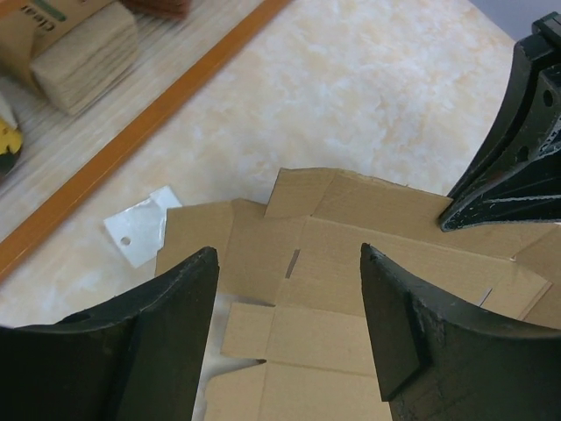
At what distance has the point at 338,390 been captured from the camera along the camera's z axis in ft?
0.983

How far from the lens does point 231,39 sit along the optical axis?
1.237 feet

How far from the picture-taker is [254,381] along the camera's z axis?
283mm

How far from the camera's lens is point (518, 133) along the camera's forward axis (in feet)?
0.589

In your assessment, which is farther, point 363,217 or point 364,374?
point 364,374

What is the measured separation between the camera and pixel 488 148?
203 mm

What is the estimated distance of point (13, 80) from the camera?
30.6cm

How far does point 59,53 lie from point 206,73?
0.426 feet

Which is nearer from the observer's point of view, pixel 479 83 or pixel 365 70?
pixel 365 70

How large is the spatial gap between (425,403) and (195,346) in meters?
0.072

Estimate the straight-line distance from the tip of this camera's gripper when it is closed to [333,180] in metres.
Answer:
0.083

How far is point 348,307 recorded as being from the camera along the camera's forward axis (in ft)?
0.979

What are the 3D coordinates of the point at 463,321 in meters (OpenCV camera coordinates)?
(0.037, 0.023, 0.070)

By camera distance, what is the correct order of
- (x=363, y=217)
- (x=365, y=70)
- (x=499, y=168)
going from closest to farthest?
(x=499, y=168) < (x=363, y=217) < (x=365, y=70)

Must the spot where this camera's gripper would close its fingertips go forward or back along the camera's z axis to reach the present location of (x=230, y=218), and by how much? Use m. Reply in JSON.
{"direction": "forward", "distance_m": 0.094}

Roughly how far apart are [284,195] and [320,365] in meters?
0.169

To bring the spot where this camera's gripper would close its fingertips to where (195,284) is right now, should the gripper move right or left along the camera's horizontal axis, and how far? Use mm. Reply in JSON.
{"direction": "left", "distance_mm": 31}

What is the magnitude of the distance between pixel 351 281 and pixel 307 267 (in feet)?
0.130

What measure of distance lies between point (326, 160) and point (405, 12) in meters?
0.294

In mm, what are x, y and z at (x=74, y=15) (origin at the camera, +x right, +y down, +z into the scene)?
(-178, -166, 286)

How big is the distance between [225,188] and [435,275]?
20.8cm

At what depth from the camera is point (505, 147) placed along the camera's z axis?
0.195 meters

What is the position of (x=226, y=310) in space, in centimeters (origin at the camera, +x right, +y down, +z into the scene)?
(-5.2, 8.9, 30.4)

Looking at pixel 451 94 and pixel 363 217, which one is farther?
pixel 451 94

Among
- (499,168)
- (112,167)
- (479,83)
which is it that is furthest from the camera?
(479,83)

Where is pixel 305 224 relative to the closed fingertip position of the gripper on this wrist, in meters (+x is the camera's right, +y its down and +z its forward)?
(0.014, -0.010, 0.101)

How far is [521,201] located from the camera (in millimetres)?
210
